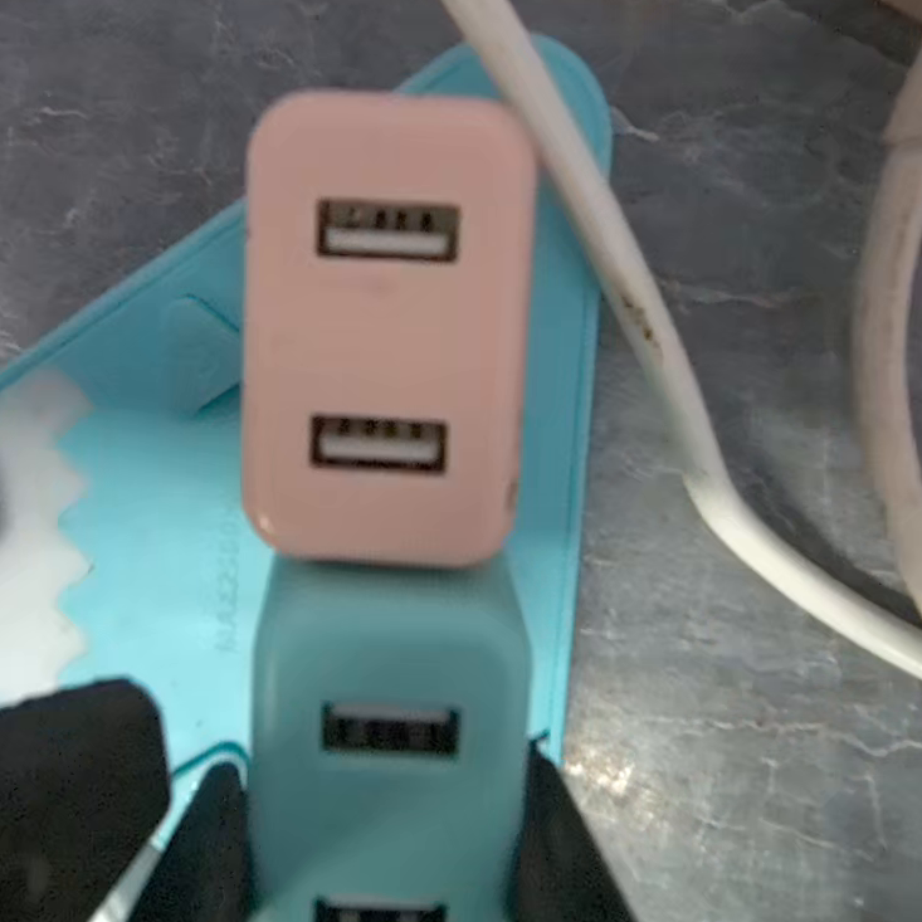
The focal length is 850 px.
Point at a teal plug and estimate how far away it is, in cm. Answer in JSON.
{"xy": [381, 637], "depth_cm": 7.6}
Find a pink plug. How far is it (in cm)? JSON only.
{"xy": [388, 335], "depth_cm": 7.6}
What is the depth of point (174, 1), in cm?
15.8
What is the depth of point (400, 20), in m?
0.149
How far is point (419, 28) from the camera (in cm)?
14.8
